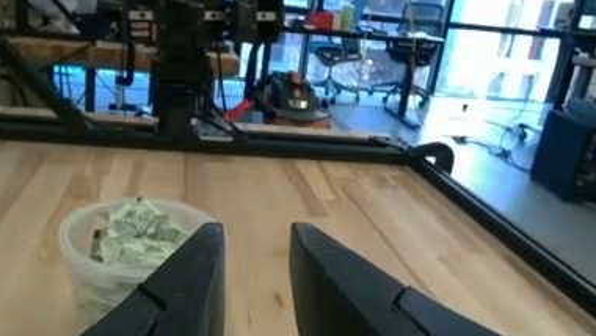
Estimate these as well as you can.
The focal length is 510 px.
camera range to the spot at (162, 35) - 2 feet
